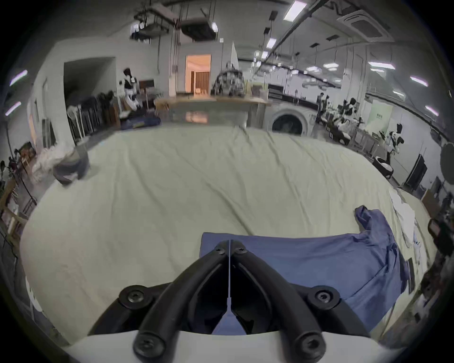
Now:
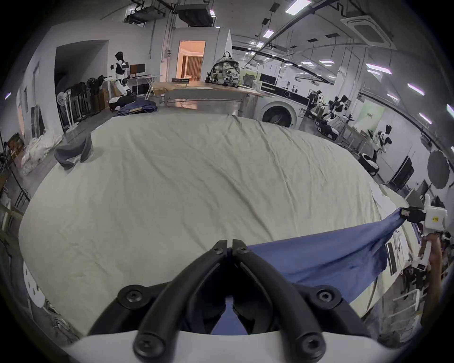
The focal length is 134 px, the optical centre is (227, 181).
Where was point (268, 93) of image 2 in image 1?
[275, 101]
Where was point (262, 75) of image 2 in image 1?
[269, 85]
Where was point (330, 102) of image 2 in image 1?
[339, 106]
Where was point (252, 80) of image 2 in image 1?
[259, 90]
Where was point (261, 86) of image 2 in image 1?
[268, 95]
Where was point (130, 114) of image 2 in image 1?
[132, 129]
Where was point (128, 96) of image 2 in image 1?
[138, 110]
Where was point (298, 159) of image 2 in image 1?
[312, 170]
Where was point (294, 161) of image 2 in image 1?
[307, 173]
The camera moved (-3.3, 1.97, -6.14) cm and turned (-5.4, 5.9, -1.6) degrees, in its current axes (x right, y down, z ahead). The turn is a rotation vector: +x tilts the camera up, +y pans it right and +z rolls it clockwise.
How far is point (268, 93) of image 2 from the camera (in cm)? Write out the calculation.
Match in image 1: (275, 101)
Lens distortion: too large to triangulate
Depth ≈ 114.3 cm
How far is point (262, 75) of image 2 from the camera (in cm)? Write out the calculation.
Match in image 1: (269, 85)
Lens distortion: too large to triangulate
Depth ≈ 572.7 cm
